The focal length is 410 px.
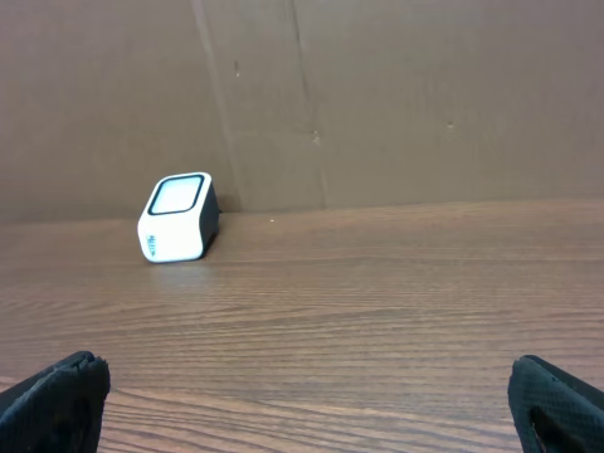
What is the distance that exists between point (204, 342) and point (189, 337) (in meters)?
0.022

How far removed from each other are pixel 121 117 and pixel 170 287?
0.347 m

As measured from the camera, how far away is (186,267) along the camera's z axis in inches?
21.83

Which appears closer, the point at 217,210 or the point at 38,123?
the point at 217,210

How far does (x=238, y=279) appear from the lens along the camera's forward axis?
0.504m

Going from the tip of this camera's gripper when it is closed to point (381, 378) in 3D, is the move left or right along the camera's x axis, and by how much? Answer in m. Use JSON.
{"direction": "right", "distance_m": 0.061}

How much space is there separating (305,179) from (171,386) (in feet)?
1.249

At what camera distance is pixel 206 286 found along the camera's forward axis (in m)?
0.501

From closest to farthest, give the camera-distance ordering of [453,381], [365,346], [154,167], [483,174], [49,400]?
[49,400], [453,381], [365,346], [483,174], [154,167]

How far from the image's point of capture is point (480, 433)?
269mm

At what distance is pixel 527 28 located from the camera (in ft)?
1.561

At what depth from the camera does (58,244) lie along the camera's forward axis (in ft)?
2.340

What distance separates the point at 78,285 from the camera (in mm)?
563

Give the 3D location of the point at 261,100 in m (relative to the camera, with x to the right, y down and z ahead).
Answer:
(-0.060, -0.189, 0.610)

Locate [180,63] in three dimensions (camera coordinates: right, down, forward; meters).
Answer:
(-0.183, -0.246, 0.619)

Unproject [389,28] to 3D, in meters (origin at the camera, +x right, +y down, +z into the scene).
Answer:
(0.113, -0.255, 0.518)

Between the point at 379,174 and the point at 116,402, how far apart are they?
442mm

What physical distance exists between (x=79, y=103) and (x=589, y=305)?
2.565 feet

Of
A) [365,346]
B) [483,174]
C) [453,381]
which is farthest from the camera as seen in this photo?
[483,174]

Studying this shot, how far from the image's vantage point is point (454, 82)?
52.6 cm

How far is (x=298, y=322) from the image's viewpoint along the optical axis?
1.338 ft

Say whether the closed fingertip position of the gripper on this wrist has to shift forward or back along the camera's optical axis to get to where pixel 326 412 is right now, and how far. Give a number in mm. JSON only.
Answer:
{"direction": "forward", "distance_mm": 213}

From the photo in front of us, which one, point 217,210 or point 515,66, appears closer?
point 515,66

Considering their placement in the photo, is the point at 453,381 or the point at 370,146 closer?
the point at 453,381

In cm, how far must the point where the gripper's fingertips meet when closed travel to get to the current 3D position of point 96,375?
5.0

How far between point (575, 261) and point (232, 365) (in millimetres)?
366

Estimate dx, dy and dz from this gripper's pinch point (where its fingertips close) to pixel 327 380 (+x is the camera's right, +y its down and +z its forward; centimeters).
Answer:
(1.8, 9.2, 24.0)
